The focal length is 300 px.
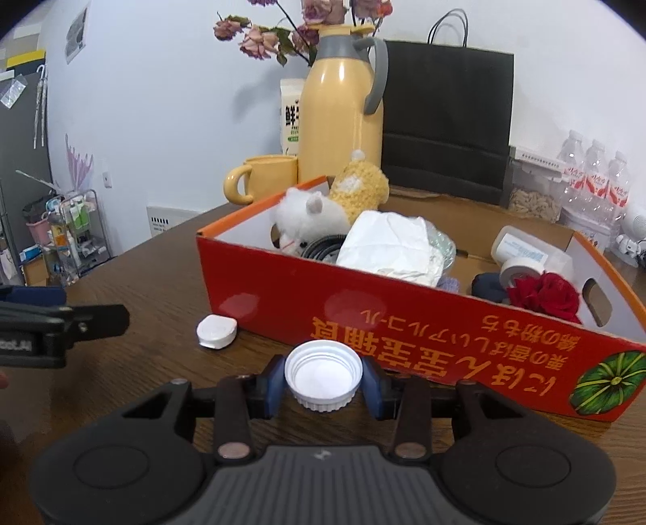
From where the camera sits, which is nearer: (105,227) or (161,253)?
(161,253)

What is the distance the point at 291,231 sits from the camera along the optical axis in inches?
9.88

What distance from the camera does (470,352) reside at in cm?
14.5

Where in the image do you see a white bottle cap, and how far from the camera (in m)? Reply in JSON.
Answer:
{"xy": [323, 373], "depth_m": 0.134}

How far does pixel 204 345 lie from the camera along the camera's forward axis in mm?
199

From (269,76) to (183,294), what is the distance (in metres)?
0.680

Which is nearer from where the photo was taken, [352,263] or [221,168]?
[352,263]

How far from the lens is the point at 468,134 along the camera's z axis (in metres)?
0.434

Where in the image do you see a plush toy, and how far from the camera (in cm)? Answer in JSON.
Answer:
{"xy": [318, 210], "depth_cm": 24.4}

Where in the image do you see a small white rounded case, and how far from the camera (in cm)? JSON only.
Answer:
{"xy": [217, 330], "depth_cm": 19.6}

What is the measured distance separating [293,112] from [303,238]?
0.374m

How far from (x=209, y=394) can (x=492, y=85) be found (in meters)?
0.576

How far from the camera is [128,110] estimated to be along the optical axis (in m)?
0.886

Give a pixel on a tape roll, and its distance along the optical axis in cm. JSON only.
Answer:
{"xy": [518, 270], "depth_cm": 18.7}

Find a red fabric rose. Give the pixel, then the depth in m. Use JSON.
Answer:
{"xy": [542, 294], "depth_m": 0.156}

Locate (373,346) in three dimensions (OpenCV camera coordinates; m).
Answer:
(0.028, 0.031, 0.170)

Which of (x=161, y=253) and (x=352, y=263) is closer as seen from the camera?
(x=352, y=263)

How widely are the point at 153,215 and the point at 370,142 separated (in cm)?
103.4

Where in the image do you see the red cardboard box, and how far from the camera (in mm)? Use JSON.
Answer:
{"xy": [403, 318], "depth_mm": 151}

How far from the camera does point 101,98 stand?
0.917 metres

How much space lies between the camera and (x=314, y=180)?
33.1cm

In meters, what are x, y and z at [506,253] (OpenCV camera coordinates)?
(0.180, -0.037, 0.256)

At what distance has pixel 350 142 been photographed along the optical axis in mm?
409
